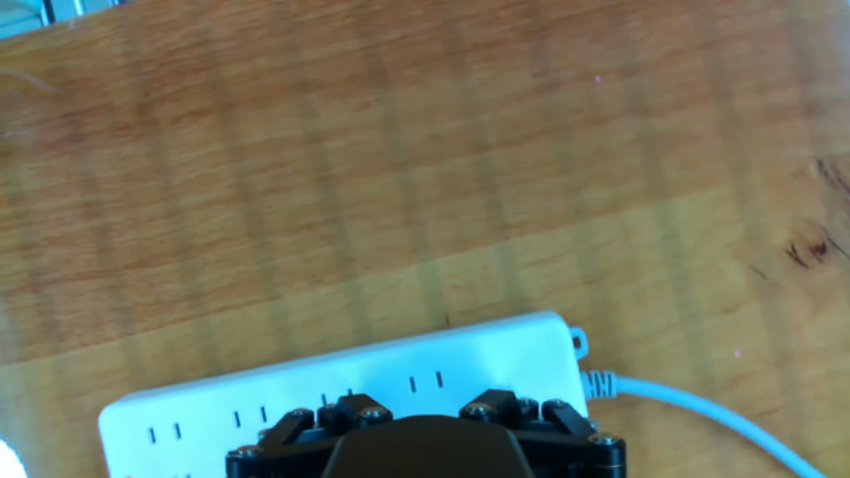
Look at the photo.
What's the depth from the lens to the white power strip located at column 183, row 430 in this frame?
28.0 centimeters.
